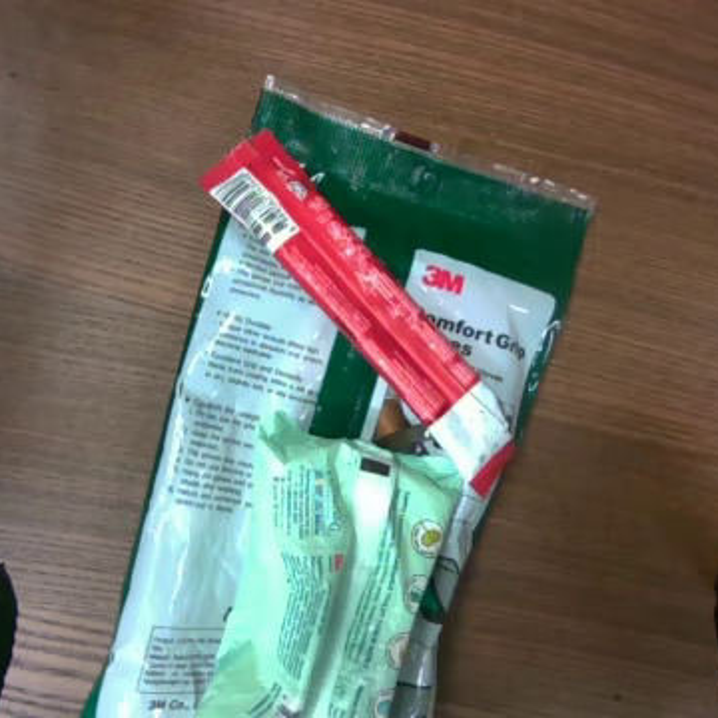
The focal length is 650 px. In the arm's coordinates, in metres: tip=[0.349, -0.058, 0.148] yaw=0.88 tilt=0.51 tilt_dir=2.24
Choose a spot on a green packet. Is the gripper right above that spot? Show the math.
Green packet: pixel (354, 501)
Going straight down, the gripper lands at: (335, 475)
Gap right in the image: about 0.007 m
Gap up in the image: about -0.010 m
Image right, in the arm's axes = (cos(yaw), sin(yaw)) = (cos(0.88), sin(0.88)) = (0.637, 0.771)
Image up, in the arm's axes = (-sin(yaw), cos(yaw)) = (-0.771, 0.637)
Move = gap right * image right + gap up * image up = 0.007 * (0.637, 0.771) + (-0.010) * (-0.771, 0.637) = (0.012, -0.001) m
Target = tip + move = (0.349, -0.058) + (0.012, -0.001) = (0.361, -0.059) m
Distance to move = sqrt(0.012^2 + (-0.001)^2) = 0.012 m
Lined up (within 0.02 m)? 0.012 < 0.02, so yes
